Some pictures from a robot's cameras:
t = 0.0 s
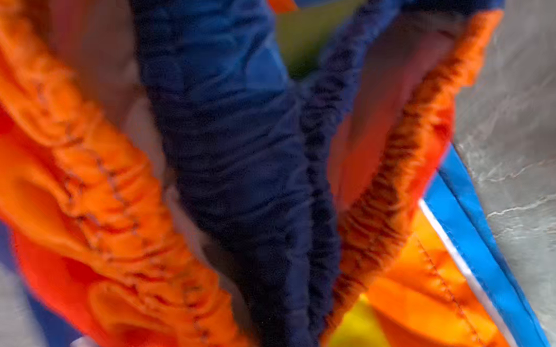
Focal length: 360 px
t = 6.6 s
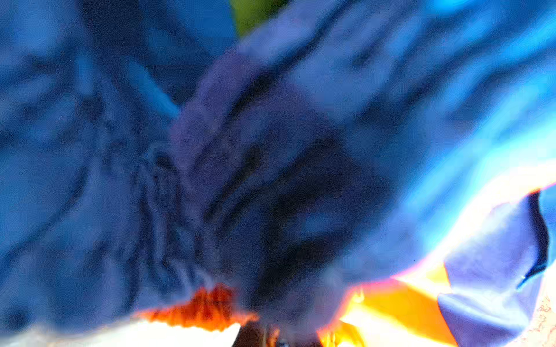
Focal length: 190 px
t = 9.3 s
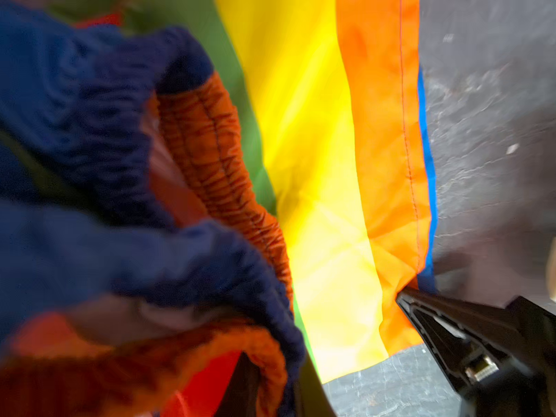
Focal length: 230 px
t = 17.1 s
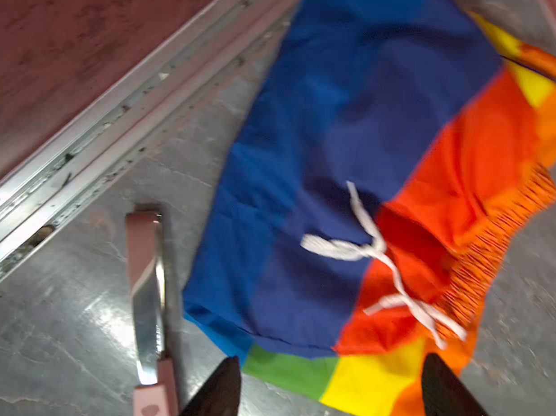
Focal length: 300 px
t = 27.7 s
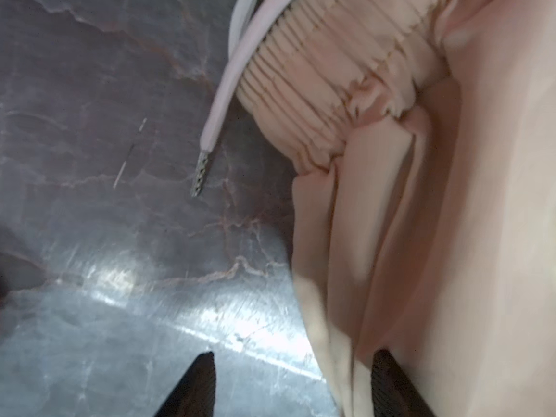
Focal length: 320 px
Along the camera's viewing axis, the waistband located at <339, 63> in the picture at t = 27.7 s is 4 inches out.
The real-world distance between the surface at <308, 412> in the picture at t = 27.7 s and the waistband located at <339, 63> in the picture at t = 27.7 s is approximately 5 inches.
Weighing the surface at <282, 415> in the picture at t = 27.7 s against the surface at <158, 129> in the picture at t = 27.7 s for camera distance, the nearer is the surface at <158, 129> in the picture at t = 27.7 s.
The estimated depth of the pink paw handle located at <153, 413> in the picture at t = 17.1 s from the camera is 9 inches.
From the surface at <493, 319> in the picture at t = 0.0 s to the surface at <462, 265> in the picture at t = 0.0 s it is 1 inch.
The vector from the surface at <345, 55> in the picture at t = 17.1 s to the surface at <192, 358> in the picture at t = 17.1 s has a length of 10 inches.
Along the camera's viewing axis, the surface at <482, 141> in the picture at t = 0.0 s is 7 inches out.
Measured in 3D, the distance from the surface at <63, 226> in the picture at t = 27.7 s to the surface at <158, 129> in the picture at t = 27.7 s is 2 inches.
